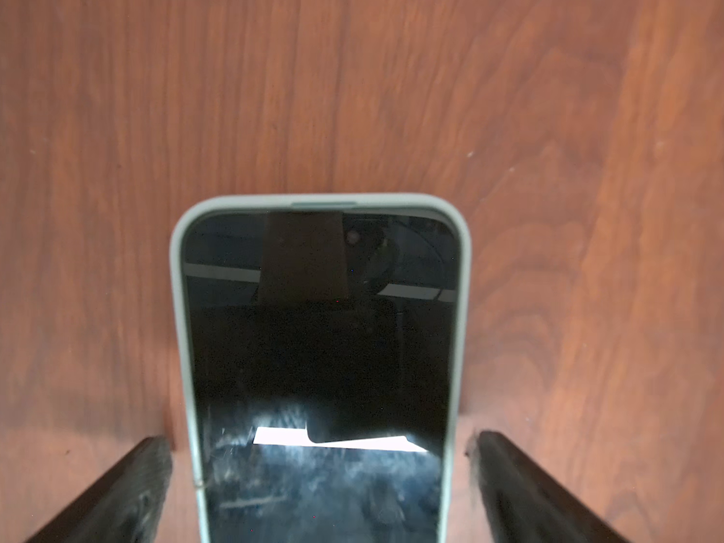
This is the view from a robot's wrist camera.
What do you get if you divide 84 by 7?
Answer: 12
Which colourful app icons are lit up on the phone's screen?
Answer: None, the screen is dark.
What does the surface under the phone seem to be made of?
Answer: Wood, or a wood-look finish
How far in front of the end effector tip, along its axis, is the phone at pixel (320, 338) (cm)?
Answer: The approach-axis offset between the TCP and the phone at pixel (320, 338) is 1.2 centimetres.
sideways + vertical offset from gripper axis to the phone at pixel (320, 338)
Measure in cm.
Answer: The alignment correction needed for the phone at pixel (320, 338) in the gripper's own frame is 0.2 centimetres left and 2.7 centimetres up.
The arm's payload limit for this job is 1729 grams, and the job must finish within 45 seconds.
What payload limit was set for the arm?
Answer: 1729 grams
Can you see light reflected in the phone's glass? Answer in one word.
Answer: Yes
